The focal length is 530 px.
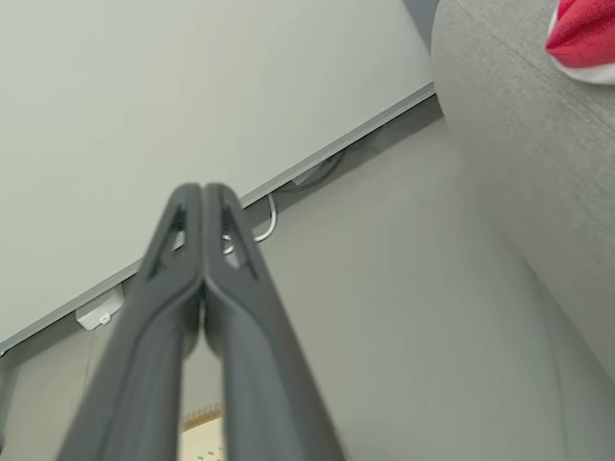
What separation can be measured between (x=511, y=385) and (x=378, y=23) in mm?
464

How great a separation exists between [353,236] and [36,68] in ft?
1.641

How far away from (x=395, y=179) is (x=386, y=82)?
0.478 ft

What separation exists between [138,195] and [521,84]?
59.8cm

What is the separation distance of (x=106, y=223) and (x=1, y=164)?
185 mm

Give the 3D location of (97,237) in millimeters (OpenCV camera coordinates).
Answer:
(-341, 14, 818)

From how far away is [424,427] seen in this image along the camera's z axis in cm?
58.1

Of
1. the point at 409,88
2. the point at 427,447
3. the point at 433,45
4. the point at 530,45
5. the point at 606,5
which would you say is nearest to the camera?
the point at 606,5

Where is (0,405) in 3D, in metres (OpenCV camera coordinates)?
(-0.571, 0.333, 0.928)

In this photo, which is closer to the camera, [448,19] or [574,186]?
[574,186]

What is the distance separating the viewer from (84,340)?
936mm

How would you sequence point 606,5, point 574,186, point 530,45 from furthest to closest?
point 530,45
point 574,186
point 606,5

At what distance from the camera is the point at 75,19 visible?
604 mm

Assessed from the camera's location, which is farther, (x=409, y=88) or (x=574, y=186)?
(x=409, y=88)

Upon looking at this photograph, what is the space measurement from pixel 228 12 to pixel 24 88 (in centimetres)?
29.4

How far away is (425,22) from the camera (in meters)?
0.728

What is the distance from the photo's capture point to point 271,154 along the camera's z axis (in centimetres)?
80.3

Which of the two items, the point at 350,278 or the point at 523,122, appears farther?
the point at 350,278

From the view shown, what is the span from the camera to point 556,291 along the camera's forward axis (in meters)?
0.425

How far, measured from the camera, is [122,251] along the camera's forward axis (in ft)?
2.781

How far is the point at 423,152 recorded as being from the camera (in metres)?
0.831

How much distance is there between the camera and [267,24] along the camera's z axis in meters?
0.674

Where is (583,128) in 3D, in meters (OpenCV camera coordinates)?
(0.137, -0.052, 0.288)
